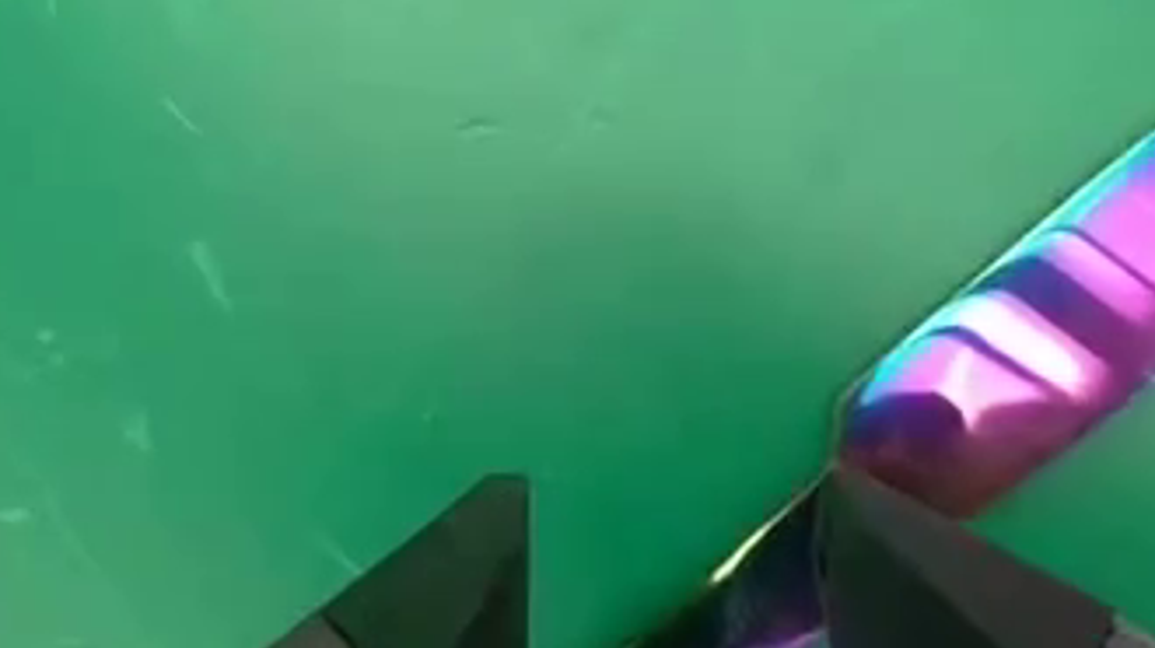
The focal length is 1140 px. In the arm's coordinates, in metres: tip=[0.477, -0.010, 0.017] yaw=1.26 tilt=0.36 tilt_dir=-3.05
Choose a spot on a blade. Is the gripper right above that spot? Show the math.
Blade: pixel (953, 397)
Where the gripper would land: (692, 481)
Offset right in the image ≈ 0.027 m
Offset up in the image ≈ 0.010 m
Image right, in the arm's axes = (cos(yaw), sin(yaw)) = (cos(1.26), sin(1.26)) = (0.306, 0.952)
Image up, in the arm's axes = (-sin(yaw), cos(yaw)) = (-0.952, 0.306)
Move = offset right · image right + offset up · image up = 0.027 · (0.306, 0.952) + 0.010 · (-0.952, 0.306) = (-0.001, 0.029) m
New position = tip + move = (0.477, -0.010) + (-0.001, 0.029) = (0.476, 0.019) m
Distance to move = √((-0.001)² + 0.029²) = 0.029 m
Lined up (within 0.02 m)? 0.029 ≥ 0.02, so no
